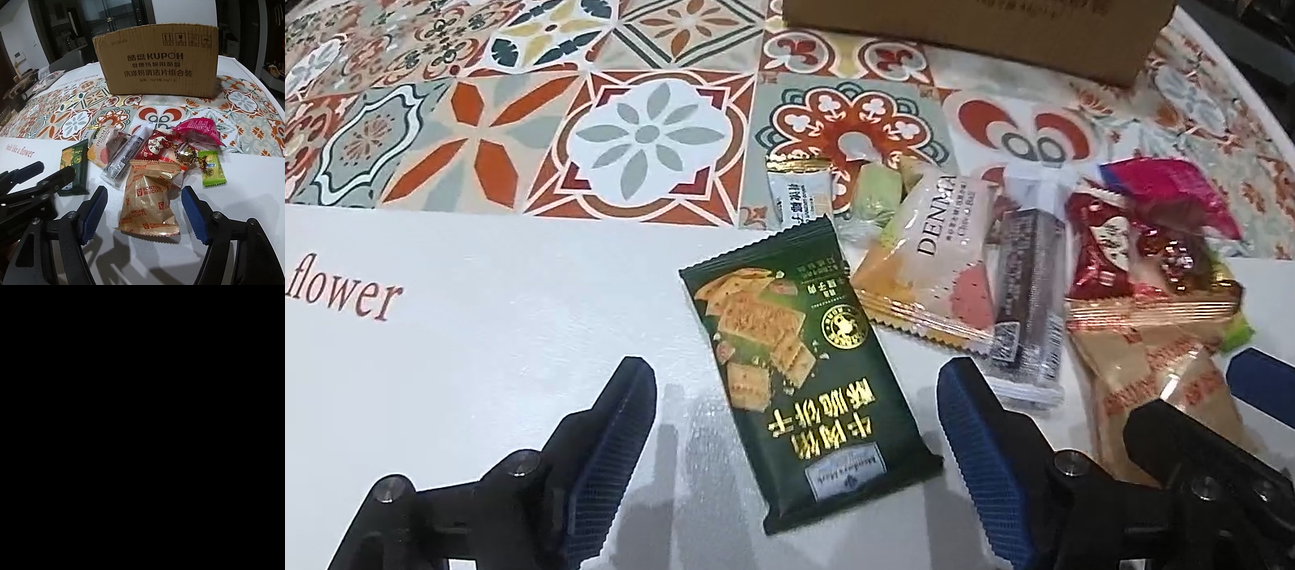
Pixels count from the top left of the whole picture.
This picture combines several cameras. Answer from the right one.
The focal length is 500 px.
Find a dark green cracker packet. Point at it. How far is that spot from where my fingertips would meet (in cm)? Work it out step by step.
Where the fingertips would meet: pixel (795, 366), depth ≈ 13.1 cm
Dark green cracker packet: pixel (803, 374), depth ≈ 13.6 cm
Forward = object depth - fingertip depth = 13.6 - 13.1 = 0.5 cm
Right of the fingertips ≈ 0.2 cm
Down from the fingertips ≈ 0.4 cm
Straight-line distance = sqrt(forward^2 + right^2 + down^2) = sqrt(0.5^2 + 0.2^2 + 0.4^2) = 0.7 cm
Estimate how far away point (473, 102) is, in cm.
22.3
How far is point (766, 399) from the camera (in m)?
0.131
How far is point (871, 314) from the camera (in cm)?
16.1
